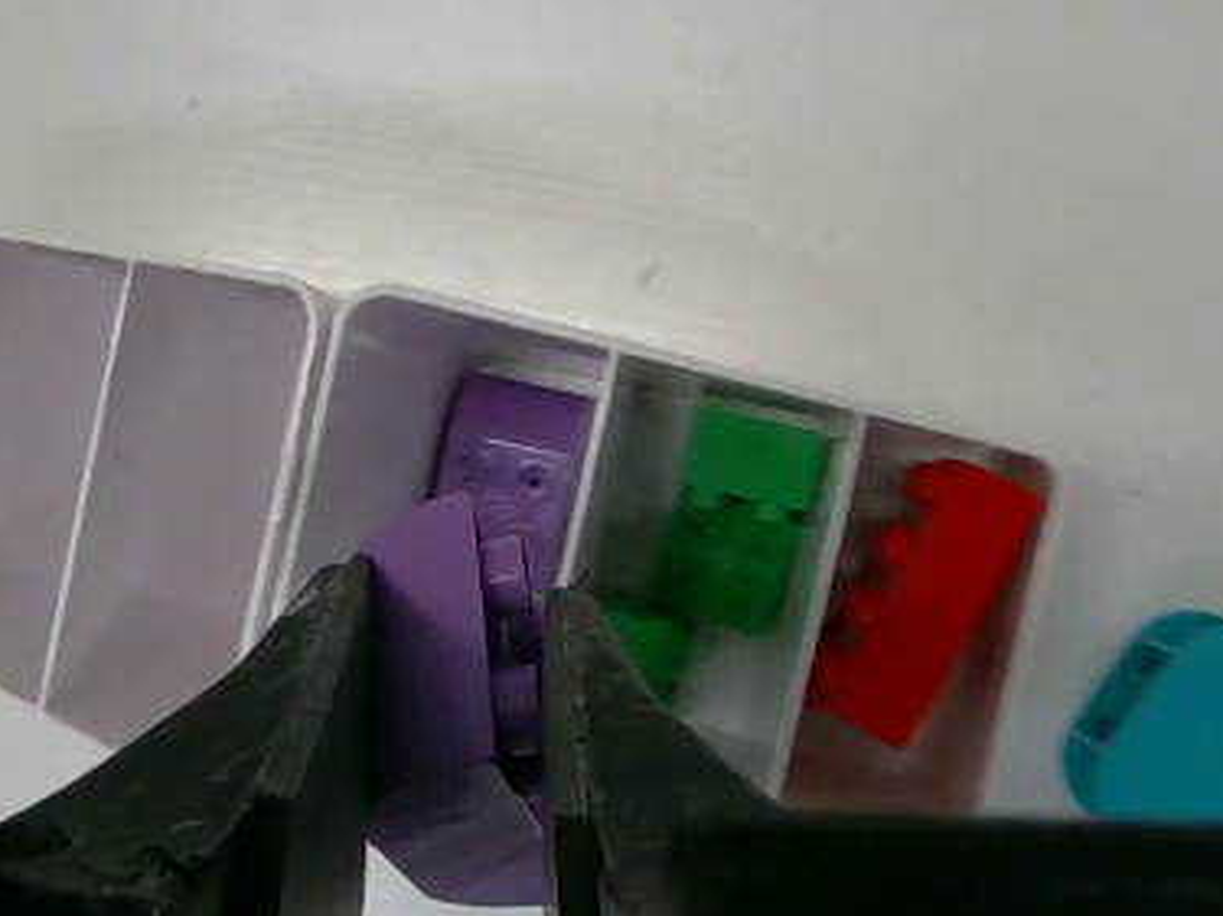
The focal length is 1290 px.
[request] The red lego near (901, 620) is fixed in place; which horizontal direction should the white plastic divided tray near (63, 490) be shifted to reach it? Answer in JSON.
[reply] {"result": "right"}
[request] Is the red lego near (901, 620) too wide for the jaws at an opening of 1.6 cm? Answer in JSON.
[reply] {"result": true}
